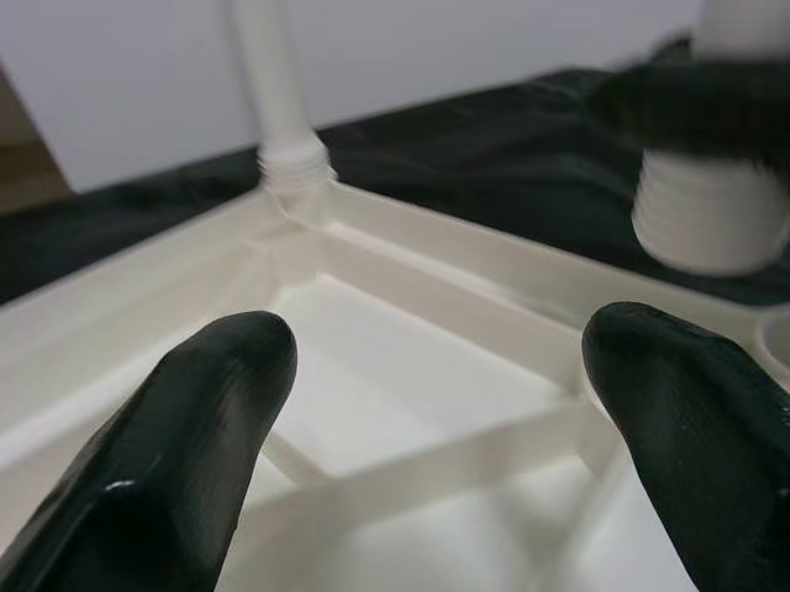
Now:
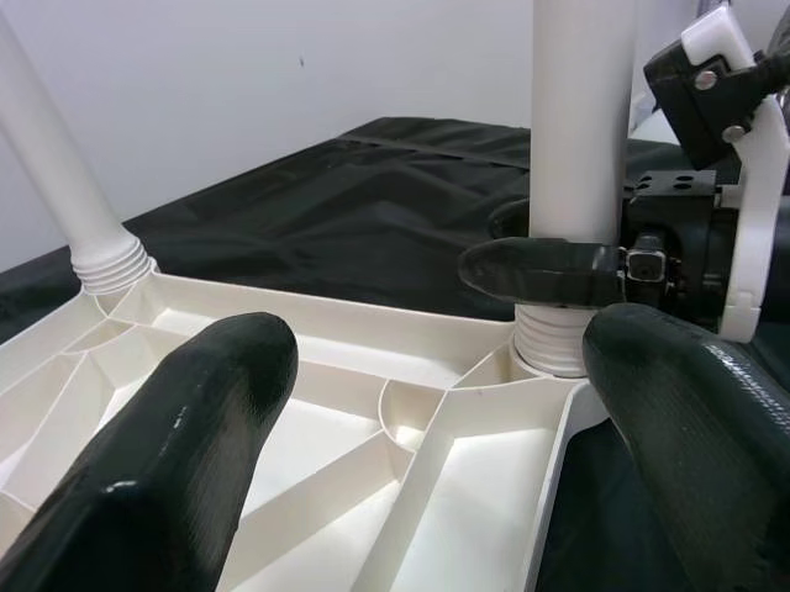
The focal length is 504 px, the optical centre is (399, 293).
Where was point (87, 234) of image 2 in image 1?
[281, 129]
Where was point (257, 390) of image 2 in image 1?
on the gripper
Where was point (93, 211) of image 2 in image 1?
[290, 106]
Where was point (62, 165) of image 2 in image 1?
[273, 54]
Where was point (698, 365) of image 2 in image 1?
on the gripper
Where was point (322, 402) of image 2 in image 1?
[497, 350]
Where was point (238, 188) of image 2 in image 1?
[414, 117]
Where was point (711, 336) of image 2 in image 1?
on the gripper
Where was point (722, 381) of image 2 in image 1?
on the gripper
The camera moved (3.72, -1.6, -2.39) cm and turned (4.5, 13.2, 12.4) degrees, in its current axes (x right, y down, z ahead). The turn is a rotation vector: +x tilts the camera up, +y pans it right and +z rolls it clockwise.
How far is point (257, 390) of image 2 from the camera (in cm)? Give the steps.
Same point in image 1: it moves with the camera, so can't triangulate
Estimated depth ≈ 8.1 cm
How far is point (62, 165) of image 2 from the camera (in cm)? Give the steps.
Same point in image 1: (273, 54)
Lens distortion: small
Without the rotation = (273, 54) rotated by (-4.5, -13.2, -12.4) degrees = (97, 127)
Parallax in y = 127 − 165 = -38 px
Pixels from centre = 127 − 293 = -166 px
Depth = (focal length × move down − pixels from centre × move ahead) ÷ parallax = (504 × (-1.6) − (-166) × (-2.39)) ÷ (-38) = (-806.4 − 396.74) ÷ (-38) = -1203.14 ÷ (-38) = 31.7 cm
